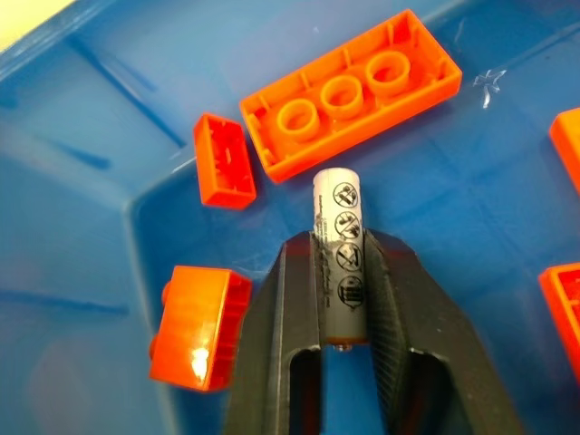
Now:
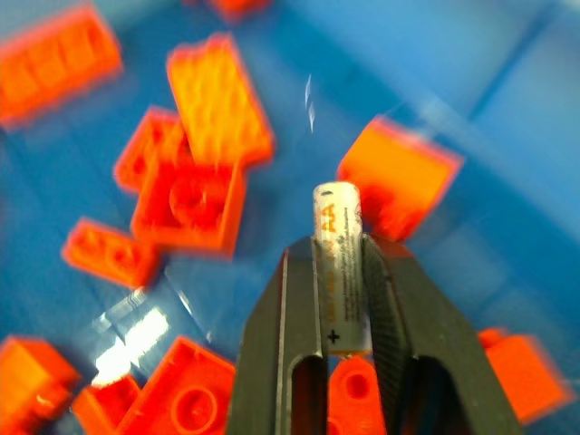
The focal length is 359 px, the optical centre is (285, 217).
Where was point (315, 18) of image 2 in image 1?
out of view
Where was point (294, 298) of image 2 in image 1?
on the gripper
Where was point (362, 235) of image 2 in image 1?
on the gripper
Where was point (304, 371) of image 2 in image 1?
on the gripper
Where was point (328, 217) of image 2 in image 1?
moved
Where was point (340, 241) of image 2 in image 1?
moved
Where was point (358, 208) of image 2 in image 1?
moved
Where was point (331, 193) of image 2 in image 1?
moved
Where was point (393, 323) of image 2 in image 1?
on the gripper
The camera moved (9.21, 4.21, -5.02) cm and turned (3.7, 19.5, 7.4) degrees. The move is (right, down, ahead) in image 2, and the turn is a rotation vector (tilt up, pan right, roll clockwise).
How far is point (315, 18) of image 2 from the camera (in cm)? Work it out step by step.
Same point in image 1: out of view, so can't triangulate
Estimated depth ≈ 18.6 cm
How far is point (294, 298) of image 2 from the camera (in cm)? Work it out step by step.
Same point in image 1: it moves with the camera, so can't triangulate
Estimated depth ≈ 7.0 cm
